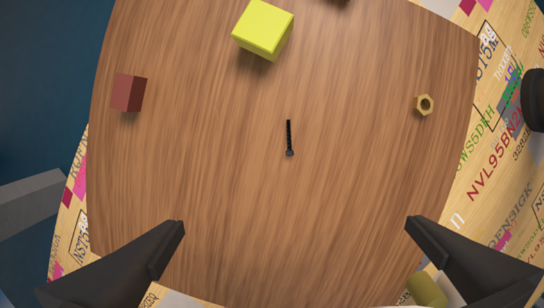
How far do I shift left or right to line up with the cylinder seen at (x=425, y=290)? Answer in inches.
right 6.4 in
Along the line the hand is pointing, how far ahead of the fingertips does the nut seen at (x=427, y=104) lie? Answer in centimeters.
13.2 cm
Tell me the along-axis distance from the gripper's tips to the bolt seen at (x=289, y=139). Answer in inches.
5.3 in
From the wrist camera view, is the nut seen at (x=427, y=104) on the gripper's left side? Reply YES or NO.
NO
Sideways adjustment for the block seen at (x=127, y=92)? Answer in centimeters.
left 15.1 cm
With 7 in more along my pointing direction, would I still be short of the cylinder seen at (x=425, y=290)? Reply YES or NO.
NO
